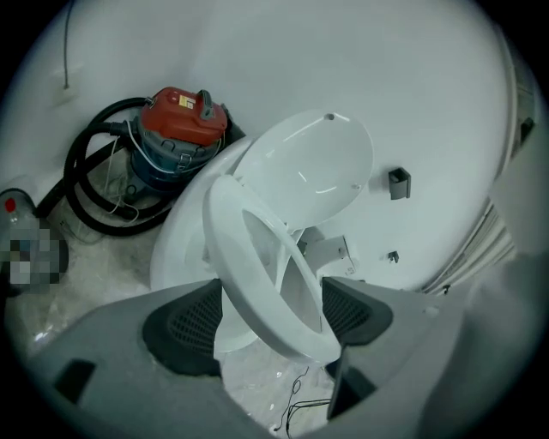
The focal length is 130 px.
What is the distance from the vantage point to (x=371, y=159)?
13.52 inches

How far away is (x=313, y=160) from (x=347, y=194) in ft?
0.60

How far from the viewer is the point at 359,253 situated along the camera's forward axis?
1305 millimetres

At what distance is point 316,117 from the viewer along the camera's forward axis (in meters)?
0.27

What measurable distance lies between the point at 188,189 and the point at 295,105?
0.59 m

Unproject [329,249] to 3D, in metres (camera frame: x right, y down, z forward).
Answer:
(0.373, 0.228, 0.833)

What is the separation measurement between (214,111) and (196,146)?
0.496ft

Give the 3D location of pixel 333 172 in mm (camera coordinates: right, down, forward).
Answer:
(186, -142, 384)

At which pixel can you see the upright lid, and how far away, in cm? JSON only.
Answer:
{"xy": [308, 163], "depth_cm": 36.3}

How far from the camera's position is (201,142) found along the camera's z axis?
1.207ft

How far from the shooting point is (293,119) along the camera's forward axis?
27.5 cm

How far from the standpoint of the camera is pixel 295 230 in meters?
0.51

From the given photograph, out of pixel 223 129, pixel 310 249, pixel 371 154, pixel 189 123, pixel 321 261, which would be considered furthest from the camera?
pixel 310 249

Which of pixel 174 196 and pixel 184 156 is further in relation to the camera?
pixel 174 196

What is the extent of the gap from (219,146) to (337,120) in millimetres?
435

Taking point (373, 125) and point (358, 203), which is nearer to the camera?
point (373, 125)

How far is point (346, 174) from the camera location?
1.265 feet

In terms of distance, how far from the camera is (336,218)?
970mm
